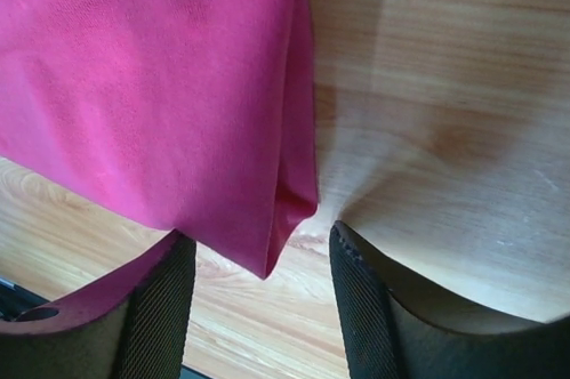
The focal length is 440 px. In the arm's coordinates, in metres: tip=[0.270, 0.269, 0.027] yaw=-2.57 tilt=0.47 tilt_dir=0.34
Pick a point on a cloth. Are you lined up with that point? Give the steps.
Cloth: pixel (118, 46)
Where the gripper would land: (263, 233)
Offset right in the picture ≈ -0.042 m
Offset up in the picture ≈ 0.060 m
Picture right, in the arm's axes = (cos(yaw), sin(yaw)) = (cos(-2.57), sin(-2.57)) = (-0.841, -0.541)
Picture up, in the arm's axes = (-sin(yaw), cos(yaw)) = (0.541, -0.841)
Move = offset right × picture right + offset up × picture up = -0.042 × (-0.841, -0.541) + 0.060 × (0.541, -0.841) = (0.068, -0.028) m
Goal = tip + move = (0.270, 0.269) + (0.068, -0.028) = (0.338, 0.241) m
Distance to move = √(0.068² + (-0.028)²) = 0.074 m
Lined up (within 0.02 m)? 0.074 ≥ 0.02, so no
